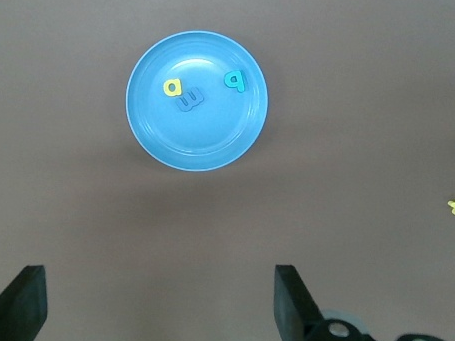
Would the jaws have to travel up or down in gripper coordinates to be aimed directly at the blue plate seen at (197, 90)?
up
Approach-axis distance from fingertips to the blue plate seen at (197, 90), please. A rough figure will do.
40cm
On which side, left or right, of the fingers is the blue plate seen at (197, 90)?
right
